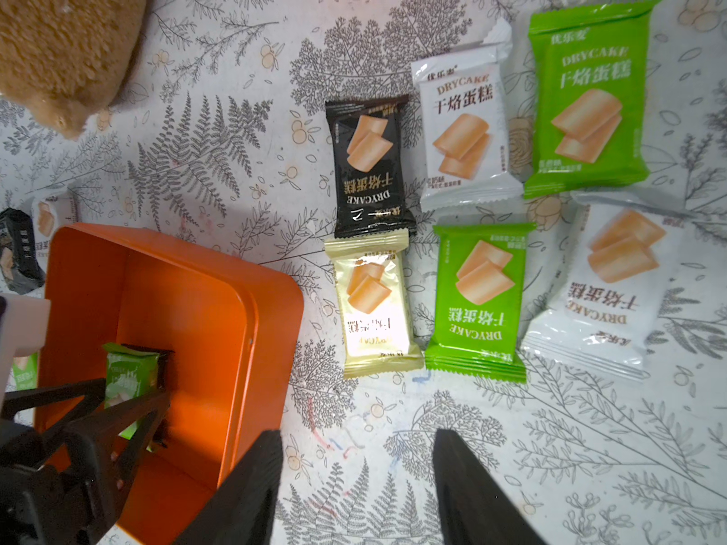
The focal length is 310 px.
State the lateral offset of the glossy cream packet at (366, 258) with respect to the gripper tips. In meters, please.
0.004m to the right
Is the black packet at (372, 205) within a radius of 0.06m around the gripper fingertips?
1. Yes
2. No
2. No
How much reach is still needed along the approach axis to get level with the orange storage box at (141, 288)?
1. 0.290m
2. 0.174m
2. 0.174m
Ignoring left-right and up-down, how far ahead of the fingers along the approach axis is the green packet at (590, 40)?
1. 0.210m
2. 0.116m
2. 0.116m
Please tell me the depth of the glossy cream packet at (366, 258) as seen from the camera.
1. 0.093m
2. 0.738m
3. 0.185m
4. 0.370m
3. 0.185m
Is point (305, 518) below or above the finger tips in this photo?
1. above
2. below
2. below
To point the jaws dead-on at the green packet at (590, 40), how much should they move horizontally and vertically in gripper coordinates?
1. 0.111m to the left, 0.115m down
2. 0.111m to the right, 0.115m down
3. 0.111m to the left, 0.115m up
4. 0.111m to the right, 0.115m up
4. 0.111m to the right, 0.115m up
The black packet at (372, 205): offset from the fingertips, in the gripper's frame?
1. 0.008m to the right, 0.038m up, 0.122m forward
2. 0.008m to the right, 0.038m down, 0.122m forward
1. 0.008m to the right, 0.038m up, 0.122m forward
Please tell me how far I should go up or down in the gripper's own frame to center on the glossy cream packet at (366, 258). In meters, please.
0.012m up
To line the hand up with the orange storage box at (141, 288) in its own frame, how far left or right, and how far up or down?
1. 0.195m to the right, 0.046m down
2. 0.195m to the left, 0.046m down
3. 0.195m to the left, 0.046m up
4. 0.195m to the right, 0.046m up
2. 0.195m to the left, 0.046m down
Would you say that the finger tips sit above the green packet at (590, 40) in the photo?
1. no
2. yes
1. no
